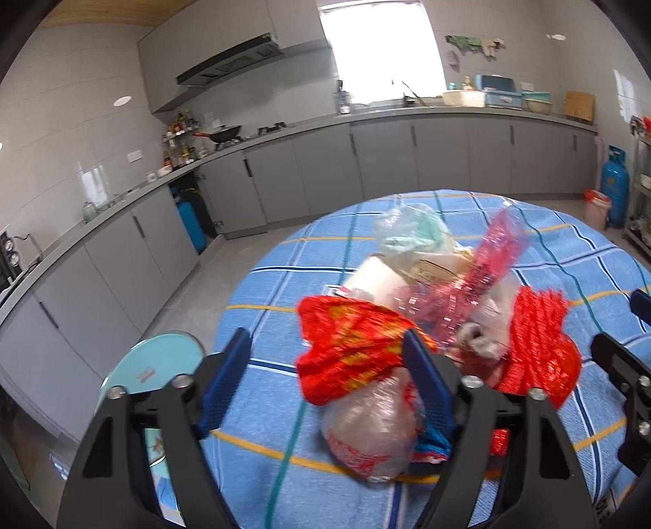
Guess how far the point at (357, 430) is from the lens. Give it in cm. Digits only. 11
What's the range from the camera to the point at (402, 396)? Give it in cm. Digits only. 11
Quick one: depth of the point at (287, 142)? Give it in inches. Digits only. 64
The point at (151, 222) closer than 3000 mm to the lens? yes
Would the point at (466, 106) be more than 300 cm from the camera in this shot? no
